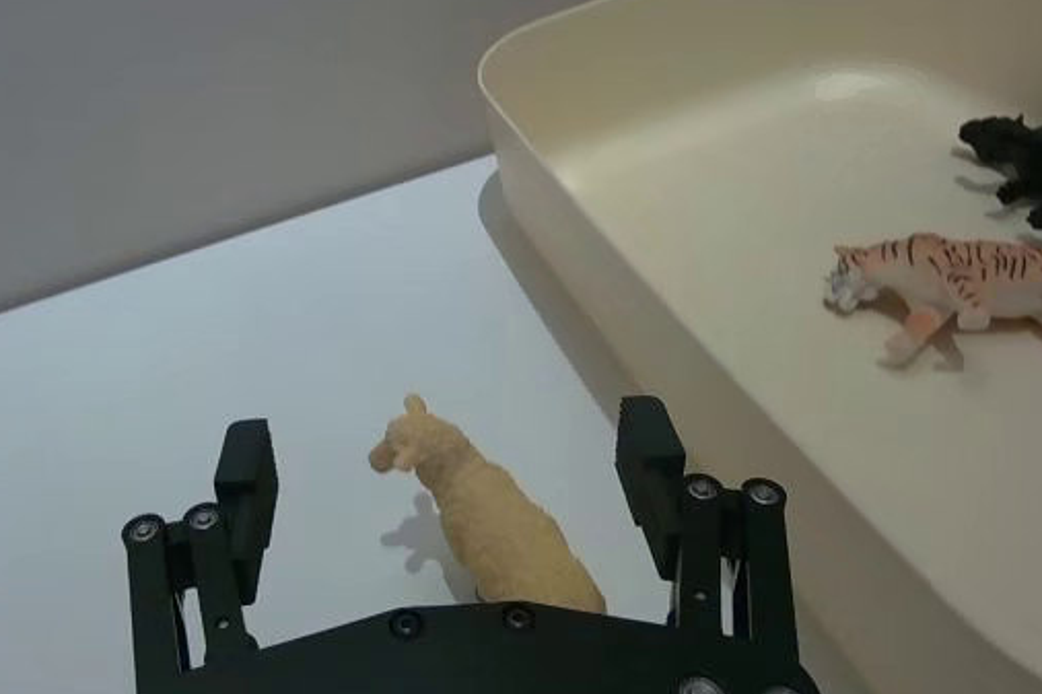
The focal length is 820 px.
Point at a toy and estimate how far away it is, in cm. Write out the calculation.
Location: (501, 534)
Endpoints: (450, 549), (520, 491)
Apparent size = sqrt((520 - 450)^2 + (549 - 491)^2) = 91 px
Real size: about 2.5 cm
Depth = focal length * real size / apparent size = 820 * 2.5 / 91 = 22.5 cm
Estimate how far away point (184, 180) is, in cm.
40.1
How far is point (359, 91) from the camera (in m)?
0.404
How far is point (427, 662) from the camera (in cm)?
11.6
